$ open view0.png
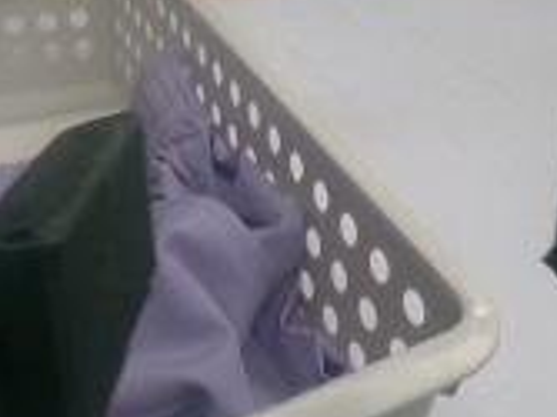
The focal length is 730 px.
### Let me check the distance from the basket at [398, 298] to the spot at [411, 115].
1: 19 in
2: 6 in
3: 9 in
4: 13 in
3

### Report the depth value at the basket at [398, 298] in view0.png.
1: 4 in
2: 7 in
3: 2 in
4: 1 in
2

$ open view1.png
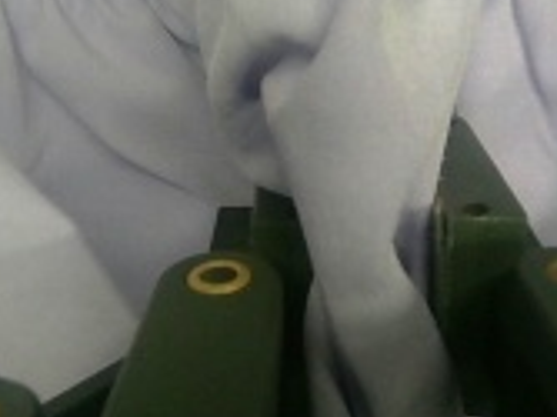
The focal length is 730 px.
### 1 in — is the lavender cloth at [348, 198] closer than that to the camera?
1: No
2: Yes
1

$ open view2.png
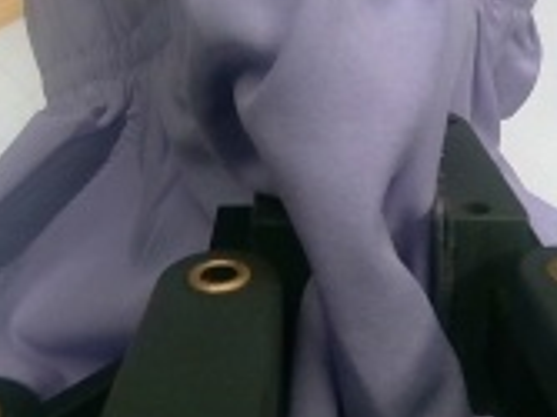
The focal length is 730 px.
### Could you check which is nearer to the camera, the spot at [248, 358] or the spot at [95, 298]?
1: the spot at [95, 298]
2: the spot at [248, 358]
2

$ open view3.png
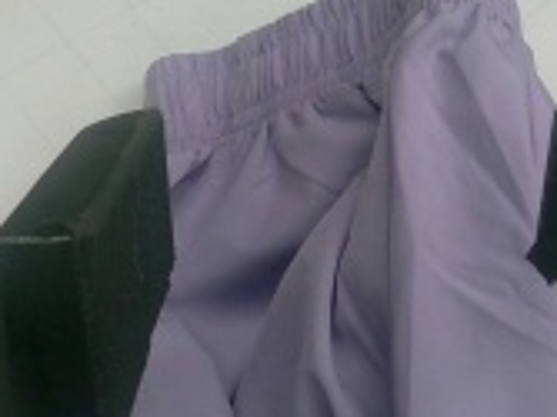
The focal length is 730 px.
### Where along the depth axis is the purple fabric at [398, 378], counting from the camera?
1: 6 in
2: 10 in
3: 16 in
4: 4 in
1

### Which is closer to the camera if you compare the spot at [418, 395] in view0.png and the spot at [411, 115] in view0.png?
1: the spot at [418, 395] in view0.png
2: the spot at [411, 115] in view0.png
1

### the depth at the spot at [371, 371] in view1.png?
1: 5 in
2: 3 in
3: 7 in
2

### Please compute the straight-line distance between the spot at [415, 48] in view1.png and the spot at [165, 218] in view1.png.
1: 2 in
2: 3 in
1

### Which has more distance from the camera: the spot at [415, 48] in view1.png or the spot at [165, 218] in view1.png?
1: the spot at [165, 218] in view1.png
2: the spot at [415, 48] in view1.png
1

